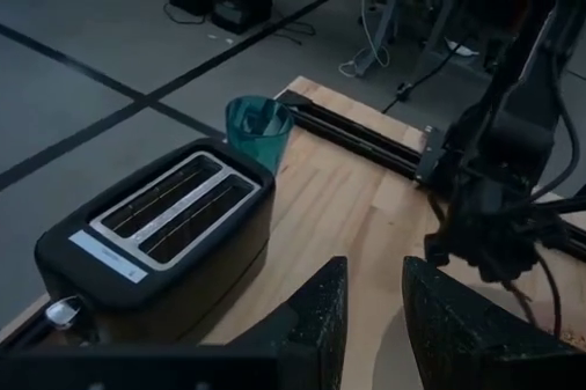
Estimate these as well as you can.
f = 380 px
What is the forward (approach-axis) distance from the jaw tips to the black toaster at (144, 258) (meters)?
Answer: 0.191m
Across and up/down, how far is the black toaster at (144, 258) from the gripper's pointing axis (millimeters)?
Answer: left: 185mm; down: 92mm
